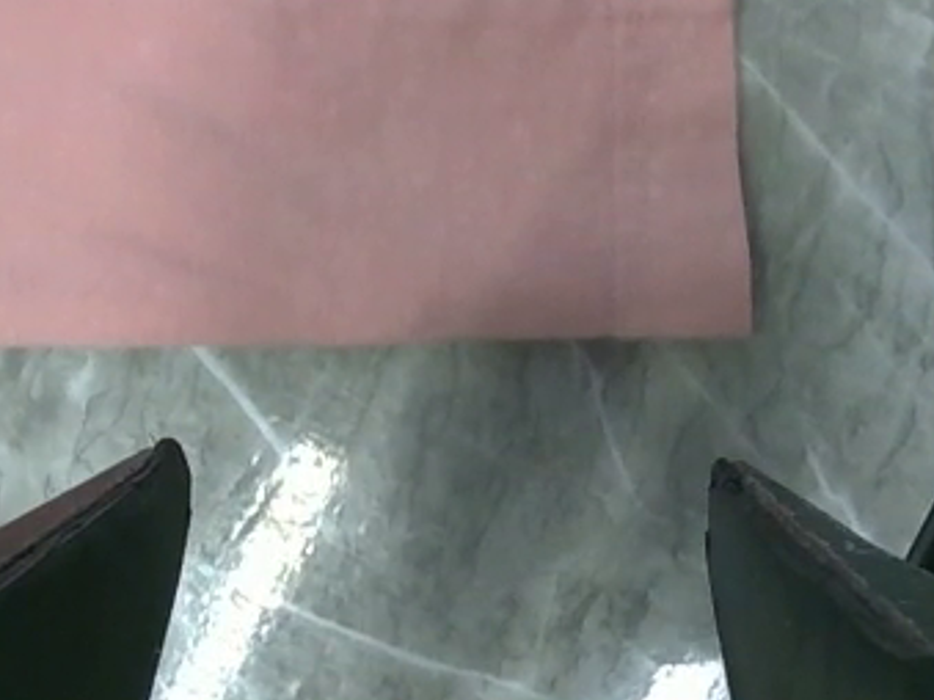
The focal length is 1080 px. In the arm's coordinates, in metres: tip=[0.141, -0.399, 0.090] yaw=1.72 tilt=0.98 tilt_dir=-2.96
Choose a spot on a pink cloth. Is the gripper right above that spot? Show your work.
Pink cloth: at (169, 42)
Where the gripper would land: (481, 472)
Gap right in the picture ≈ -0.068 m
Gap up in the picture ≈ 0.091 m
Picture right, in the arm's axes = (cos(yaw), sin(yaw)) = (cos(1.72), sin(1.72)) = (-0.149, 0.989)
Picture up, in the arm's axes = (-sin(yaw), cos(yaw)) = (-0.989, -0.149)
Move = gap right · picture right + gap up · picture up = -0.068 · (-0.149, 0.989) + 0.091 · (-0.989, -0.149) = (-0.080, -0.081) m
Goal = tip + move = (0.141, -0.399) + (-0.080, -0.081) = (0.061, -0.480) m
Length of the move = √((-0.080)² + (-0.081)²) = 0.114 m
Lined up (within 0.02 m)? 0.114 ≥ 0.02, so no
